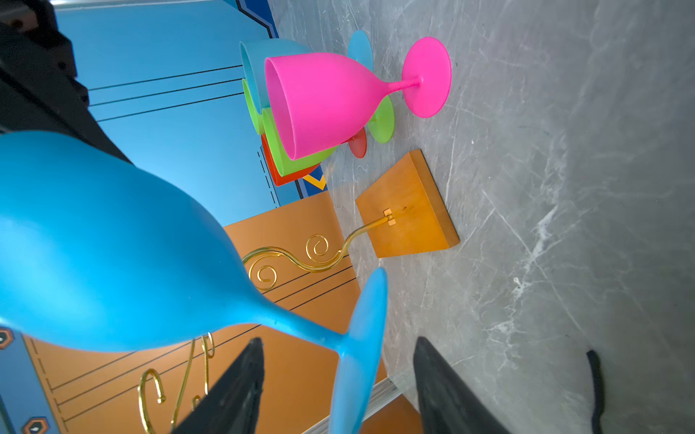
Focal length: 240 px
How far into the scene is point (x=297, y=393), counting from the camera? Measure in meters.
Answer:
about 0.705 m
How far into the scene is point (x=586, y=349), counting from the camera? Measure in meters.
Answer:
about 0.204 m
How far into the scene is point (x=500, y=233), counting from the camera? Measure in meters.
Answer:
about 0.243 m
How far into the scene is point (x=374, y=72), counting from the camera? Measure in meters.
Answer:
about 0.346 m
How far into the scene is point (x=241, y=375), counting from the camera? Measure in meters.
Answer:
about 0.073 m
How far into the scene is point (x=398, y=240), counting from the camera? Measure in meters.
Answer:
about 0.389 m
